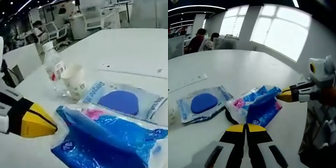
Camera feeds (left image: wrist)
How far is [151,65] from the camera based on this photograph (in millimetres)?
481

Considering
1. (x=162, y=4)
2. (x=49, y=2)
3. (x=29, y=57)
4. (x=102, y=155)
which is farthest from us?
(x=49, y=2)

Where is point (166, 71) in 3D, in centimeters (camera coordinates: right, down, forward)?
(26.9, -4.9, 42.3)

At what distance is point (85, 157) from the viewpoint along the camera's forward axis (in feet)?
0.492

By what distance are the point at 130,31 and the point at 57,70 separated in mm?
741

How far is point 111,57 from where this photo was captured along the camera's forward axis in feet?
2.125

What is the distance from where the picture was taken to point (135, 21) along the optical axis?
3.687 ft

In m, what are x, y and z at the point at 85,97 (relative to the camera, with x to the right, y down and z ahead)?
(0.005, 0.038, 0.417)

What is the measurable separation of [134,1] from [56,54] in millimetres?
1021

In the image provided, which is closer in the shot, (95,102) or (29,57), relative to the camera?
(95,102)

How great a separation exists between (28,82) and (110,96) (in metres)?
0.547

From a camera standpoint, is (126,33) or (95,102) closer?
(95,102)

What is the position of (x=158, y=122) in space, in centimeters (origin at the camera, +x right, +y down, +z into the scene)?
(15.9, 8.3, 27.5)

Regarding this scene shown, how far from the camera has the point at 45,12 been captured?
5.497 meters

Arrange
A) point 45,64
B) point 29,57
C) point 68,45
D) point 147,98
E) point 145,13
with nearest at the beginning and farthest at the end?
1. point 147,98
2. point 45,64
3. point 145,13
4. point 29,57
5. point 68,45

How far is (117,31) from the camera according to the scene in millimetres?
1058

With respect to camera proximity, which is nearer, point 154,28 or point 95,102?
point 95,102

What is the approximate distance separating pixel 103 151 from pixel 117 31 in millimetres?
1044

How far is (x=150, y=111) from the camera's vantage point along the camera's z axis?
11.43 inches

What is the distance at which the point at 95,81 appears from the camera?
51.1cm

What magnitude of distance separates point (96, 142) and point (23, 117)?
0.096 meters

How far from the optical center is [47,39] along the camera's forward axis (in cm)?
449.8

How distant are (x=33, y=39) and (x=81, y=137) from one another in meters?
5.497
